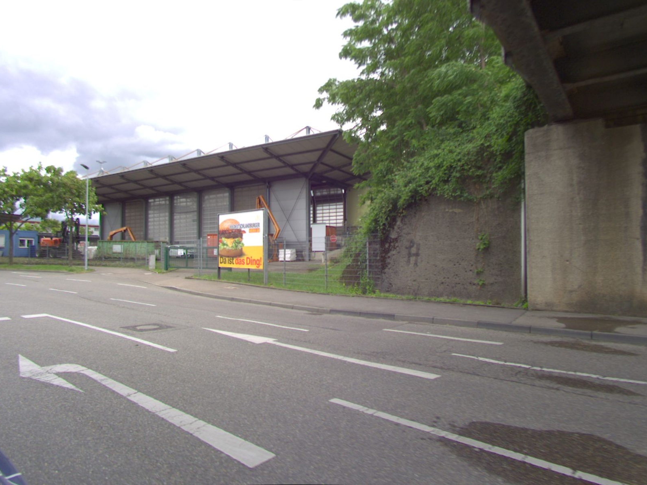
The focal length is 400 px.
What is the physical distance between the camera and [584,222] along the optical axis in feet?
31.5

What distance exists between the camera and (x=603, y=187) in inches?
369

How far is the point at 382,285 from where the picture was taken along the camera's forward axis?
536 inches

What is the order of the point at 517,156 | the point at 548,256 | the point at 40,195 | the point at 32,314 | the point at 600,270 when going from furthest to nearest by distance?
the point at 40,195 → the point at 517,156 → the point at 548,256 → the point at 600,270 → the point at 32,314

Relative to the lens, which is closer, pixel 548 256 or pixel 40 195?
pixel 548 256

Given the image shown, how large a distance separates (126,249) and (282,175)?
16.1 meters

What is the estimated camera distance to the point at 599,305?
371 inches

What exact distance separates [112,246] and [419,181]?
34.0 meters

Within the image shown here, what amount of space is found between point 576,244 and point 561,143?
2346 millimetres

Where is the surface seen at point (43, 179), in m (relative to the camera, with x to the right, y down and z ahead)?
(-21.10, -4.62, 29.25)

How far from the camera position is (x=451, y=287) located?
11888 mm

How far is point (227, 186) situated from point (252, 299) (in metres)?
31.6

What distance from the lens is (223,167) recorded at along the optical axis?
38.6m

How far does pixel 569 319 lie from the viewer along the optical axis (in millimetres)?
9400

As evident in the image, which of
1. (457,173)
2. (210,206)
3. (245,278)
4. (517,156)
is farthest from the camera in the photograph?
(210,206)

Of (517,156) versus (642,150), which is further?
(517,156)

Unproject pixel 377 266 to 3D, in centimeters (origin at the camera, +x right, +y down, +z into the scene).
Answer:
(183, 81, 1385)

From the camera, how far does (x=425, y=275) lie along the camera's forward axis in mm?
12454

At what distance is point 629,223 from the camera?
9156mm

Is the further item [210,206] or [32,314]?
[210,206]

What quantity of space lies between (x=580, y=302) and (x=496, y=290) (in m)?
1.96

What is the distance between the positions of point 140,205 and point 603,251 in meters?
52.6

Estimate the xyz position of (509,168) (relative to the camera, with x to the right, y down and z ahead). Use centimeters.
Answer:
(476, -184, 1067)
